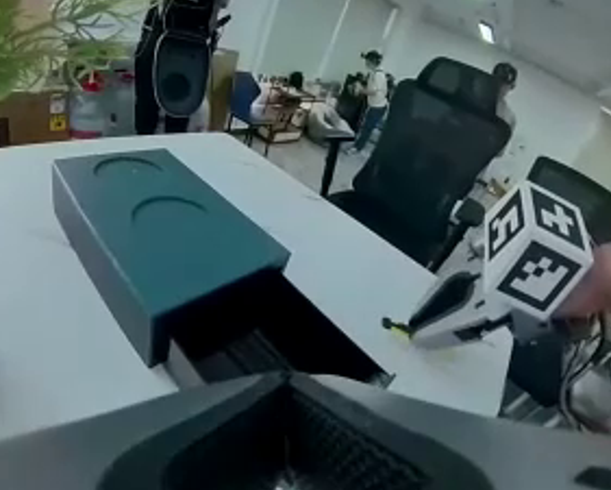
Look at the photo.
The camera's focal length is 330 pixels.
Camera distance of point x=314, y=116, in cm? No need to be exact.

roughly 455 centimetres

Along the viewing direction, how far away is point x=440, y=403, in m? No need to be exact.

roughly 0.32 metres

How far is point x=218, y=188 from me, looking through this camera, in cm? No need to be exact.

roughly 51 centimetres

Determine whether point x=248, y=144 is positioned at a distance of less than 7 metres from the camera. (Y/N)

Y

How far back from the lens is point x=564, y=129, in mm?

roughly 4194 millimetres

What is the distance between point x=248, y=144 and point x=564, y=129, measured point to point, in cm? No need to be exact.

roughly 475 centimetres

